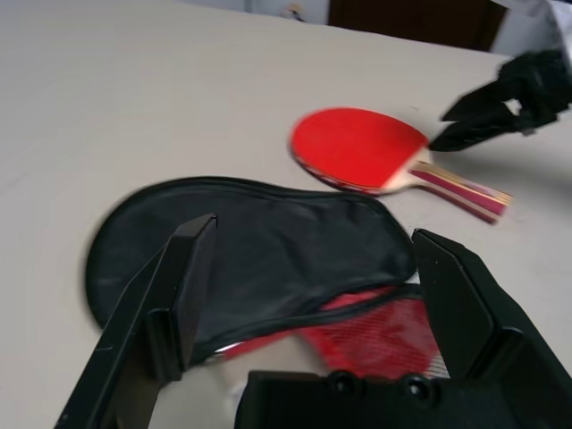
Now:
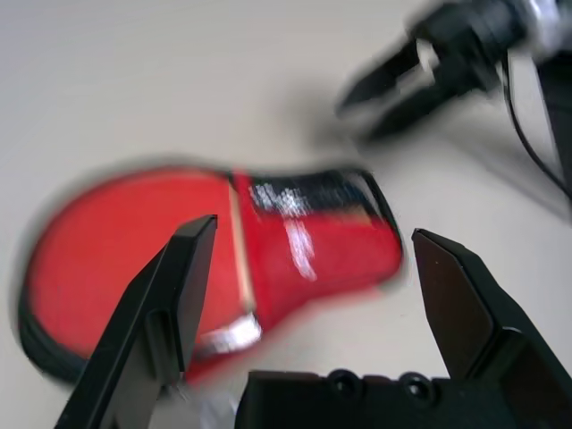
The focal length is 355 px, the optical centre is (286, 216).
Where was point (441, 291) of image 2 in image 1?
on the gripper
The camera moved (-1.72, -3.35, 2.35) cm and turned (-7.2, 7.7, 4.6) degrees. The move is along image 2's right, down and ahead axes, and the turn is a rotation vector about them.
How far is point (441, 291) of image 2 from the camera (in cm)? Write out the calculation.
In image 1: it moves with the camera, so can't triangulate
Depth: about 10.5 cm
